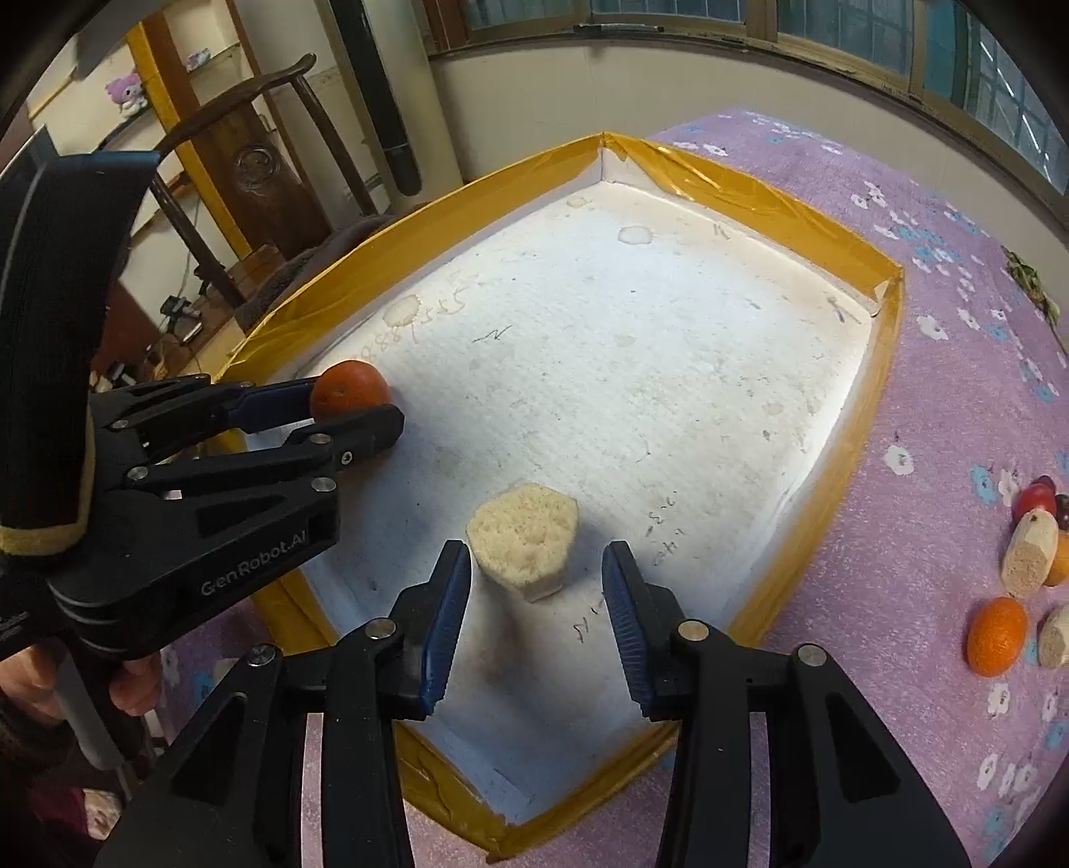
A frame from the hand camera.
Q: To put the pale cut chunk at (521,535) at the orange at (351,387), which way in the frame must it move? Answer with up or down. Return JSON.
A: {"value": "up"}
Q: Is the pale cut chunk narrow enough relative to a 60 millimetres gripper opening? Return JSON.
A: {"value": true}
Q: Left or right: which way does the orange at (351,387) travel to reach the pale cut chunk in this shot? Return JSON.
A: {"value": "right"}
